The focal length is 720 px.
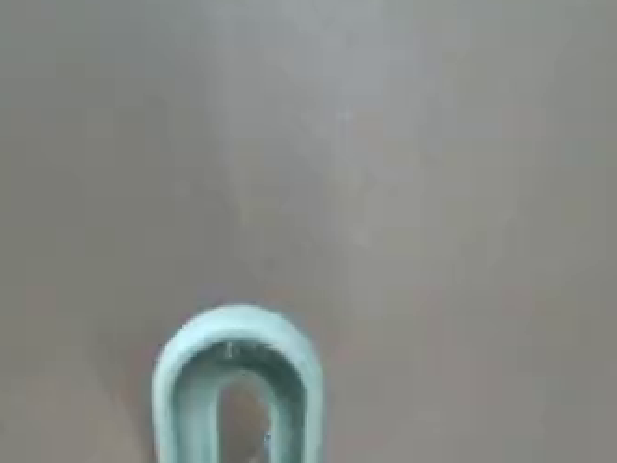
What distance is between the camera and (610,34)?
23.6 centimetres

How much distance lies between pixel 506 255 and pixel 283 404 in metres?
0.12

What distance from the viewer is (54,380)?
0.701ft

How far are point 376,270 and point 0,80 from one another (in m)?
0.13

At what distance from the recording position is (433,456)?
0.22m

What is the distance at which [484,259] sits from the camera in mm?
226

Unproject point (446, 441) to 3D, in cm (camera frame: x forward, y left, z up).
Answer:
(21.9, -4.3, -6.5)

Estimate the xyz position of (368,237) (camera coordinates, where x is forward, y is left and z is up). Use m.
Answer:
(0.224, -0.019, -0.002)

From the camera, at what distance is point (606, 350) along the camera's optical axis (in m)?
0.23

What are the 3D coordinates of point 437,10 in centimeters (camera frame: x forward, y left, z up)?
(23.3, -4.0, 6.7)

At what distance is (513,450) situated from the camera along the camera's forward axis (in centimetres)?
22.0

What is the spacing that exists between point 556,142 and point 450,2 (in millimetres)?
54

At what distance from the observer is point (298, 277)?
0.727 feet

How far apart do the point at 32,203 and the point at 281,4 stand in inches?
3.82

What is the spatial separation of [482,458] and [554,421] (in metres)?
0.03

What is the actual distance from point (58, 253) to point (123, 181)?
0.03 meters

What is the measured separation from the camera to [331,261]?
0.731ft

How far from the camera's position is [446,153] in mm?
229
